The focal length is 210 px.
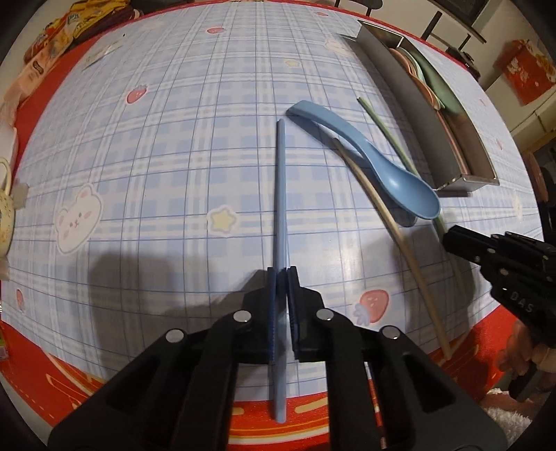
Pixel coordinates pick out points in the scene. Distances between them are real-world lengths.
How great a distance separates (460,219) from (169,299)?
266 millimetres

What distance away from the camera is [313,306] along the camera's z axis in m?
0.08

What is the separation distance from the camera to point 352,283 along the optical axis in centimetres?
13.4

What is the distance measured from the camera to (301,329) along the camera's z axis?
6.9 cm

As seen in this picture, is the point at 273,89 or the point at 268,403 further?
the point at 273,89

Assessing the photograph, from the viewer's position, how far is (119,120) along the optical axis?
14.9cm

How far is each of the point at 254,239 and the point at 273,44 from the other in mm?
243

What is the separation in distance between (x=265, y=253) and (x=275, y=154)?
7.3 centimetres

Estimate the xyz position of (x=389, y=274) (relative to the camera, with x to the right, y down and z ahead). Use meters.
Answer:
(0.081, 0.037, 0.138)

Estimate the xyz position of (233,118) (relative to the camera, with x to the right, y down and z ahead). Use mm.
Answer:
(-37, -86, 159)

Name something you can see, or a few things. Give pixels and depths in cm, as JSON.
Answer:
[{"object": "green chopstick", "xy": [389, 139], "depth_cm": 17.3}]

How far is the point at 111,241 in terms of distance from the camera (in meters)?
0.12

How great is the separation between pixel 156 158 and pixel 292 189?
0.11 metres

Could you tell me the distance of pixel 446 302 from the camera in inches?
5.38

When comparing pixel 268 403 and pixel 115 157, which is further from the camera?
pixel 115 157

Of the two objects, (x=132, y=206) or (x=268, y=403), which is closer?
(x=268, y=403)

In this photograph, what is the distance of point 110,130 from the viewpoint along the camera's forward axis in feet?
0.48

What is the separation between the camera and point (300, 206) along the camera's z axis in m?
0.14
